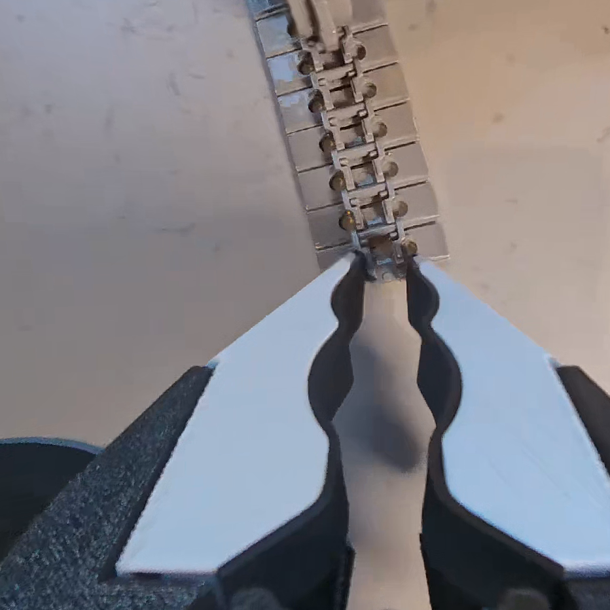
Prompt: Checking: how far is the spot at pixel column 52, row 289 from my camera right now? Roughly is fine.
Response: Maybe 0.17 m.

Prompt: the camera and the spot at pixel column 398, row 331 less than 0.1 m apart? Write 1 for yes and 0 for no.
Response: 0

